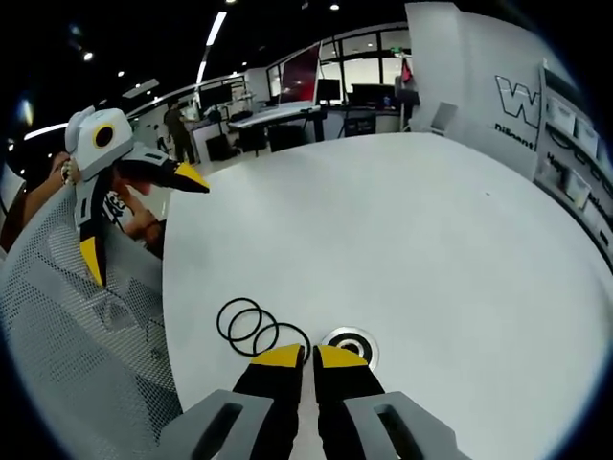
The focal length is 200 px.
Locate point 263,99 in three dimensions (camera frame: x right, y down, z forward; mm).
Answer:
(-896, -2902, 3233)

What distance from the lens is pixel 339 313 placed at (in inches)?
6.41

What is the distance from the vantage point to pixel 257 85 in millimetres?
3027

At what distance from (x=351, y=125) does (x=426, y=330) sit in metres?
1.97

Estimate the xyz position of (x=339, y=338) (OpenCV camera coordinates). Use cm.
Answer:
(2.1, 6.5, 12.8)

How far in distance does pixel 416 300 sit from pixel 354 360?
0.360 feet

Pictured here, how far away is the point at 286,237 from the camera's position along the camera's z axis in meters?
0.24

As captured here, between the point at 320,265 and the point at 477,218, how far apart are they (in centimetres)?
27.5

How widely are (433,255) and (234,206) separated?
297 mm

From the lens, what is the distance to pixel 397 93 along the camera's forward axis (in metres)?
1.56

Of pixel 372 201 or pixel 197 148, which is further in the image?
pixel 197 148

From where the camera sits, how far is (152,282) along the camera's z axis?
211mm

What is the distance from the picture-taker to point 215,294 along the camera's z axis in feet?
0.61

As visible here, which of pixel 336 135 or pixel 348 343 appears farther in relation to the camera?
pixel 336 135

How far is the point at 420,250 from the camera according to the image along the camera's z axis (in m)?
0.21

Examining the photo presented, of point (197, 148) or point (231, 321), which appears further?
point (197, 148)

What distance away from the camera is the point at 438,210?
266 mm

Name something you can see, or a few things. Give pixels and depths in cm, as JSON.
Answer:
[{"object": "desk", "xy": [431, 241], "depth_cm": 21.8}]
